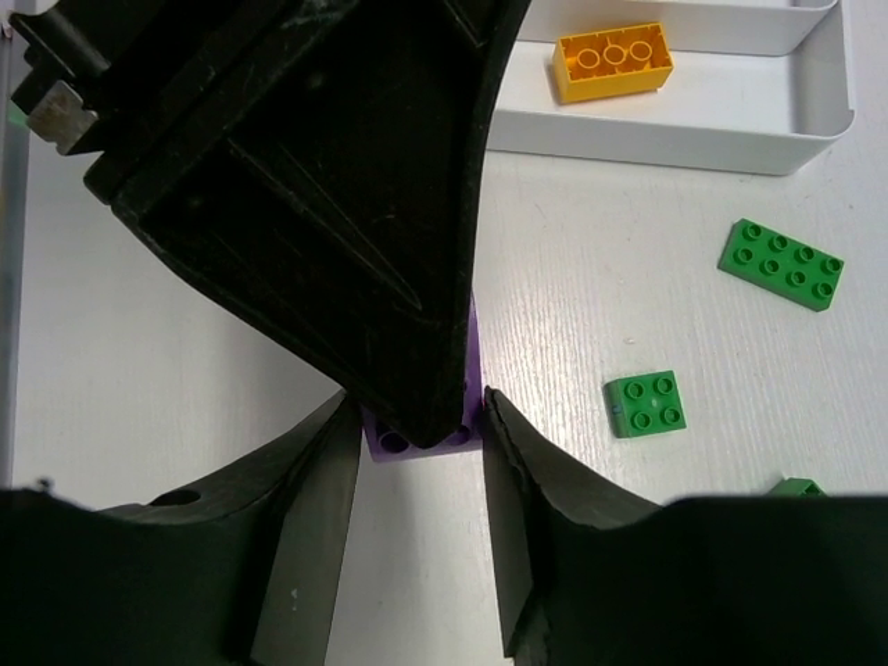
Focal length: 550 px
Q1. Taking image rows numbered from the top, is the row of the small green brick at pixel column 763, row 257 minus the row of the green square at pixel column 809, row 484 positive or negative?
A1. negative

Q2. If the green square were moved to exactly where the small purple studded plastic brick at pixel column 386, row 444 is, would it look bigger in the photo?
A2. yes

Q3. Does the small green brick at pixel column 763, row 257 come before or after the image centre in a left-to-right scan?
A3. after

Q4. In a camera coordinate system whose z axis points into the scene, would the green square sit at a lower z than the small purple studded plastic brick at pixel column 386, row 444?
A4. no

Q5. Rotating the picture 90 degrees counterclockwise, which would sit farther left, the green square or the small green brick at pixel column 763, row 257?
A5. the small green brick

Q6. Looking at a see-through print of this image from the printed side, is the small green brick at pixel column 763, row 257 to the left or right of the small purple studded plastic brick at pixel column 386, row 444?
A6. right

